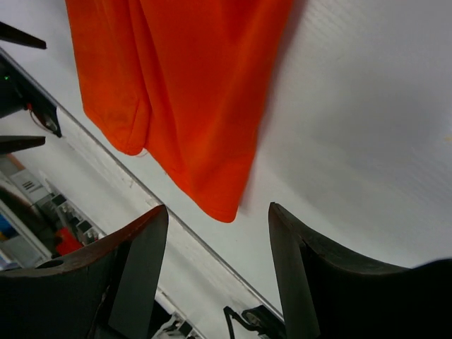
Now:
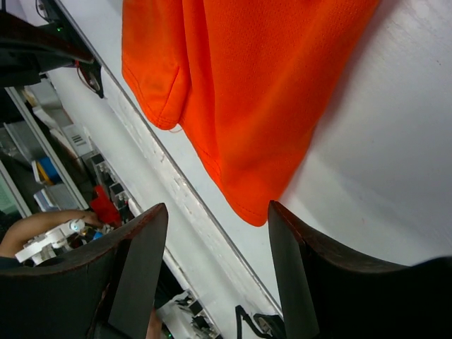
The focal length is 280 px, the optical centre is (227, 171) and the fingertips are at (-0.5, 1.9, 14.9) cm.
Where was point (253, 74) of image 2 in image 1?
[204, 94]
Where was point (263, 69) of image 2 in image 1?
[211, 86]
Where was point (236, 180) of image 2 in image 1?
[204, 186]
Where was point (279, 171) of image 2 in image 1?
[237, 172]
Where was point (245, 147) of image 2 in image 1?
[207, 156]
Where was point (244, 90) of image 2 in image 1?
[198, 109]
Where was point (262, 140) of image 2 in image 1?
[220, 147]
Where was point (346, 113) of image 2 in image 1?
[278, 112]
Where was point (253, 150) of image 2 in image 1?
[215, 156]
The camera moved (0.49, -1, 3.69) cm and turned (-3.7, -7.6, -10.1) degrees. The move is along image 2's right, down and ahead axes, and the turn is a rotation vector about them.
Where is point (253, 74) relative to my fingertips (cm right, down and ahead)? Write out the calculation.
Match in image 1: (204, 94)
Lens distortion: small
Without the rotation = (204, 94) rotated by (3.7, 7.6, 10.1) degrees = (257, 75)
Parallax in x = 257 − 253 = 4 px, too small to triangulate
Estimated depth ≈ 14.8 cm
Right of the camera = (x − centre x) × depth / focal length = (253 − 227) × 14.8 / 280 = 1.4 cm
Down from the camera = (y − centre y) × depth / focal length = (74 − 171) × 14.8 / 280 = -5.1 cm
Offset = (right, down, depth) − fingertips = (1.4, -5.1, 14.8) − (-0.5, 1.9, 14.9) = (1.9, -7.0, -0.1) cm
Between the fingers? no
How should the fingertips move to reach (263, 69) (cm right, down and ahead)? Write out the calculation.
Match in image 1: (211, 86)
Lens distortion: small
Without the rotation = (211, 86) rotated by (3.7, 7.6, 10.1) degrees = (265, 67)
Parallax in x = 265 − 263 = 2 px, too small to triangulate
Estimated depth ≈ 14.4 cm
Right of the camera = (x − centre x) × depth / focal length = (263 − 227) × 14.4 / 280 = 1.9 cm
Down from the camera = (y − centre y) × depth / focal length = (69 − 171) × 14.4 / 280 = -5.2 cm
Offset = (right, down, depth) − fingertips = (1.9, -5.2, 14.4) − (-0.5, 1.9, 14.9) = (2.4, -7.1, -0.5) cm
Between the fingers? no
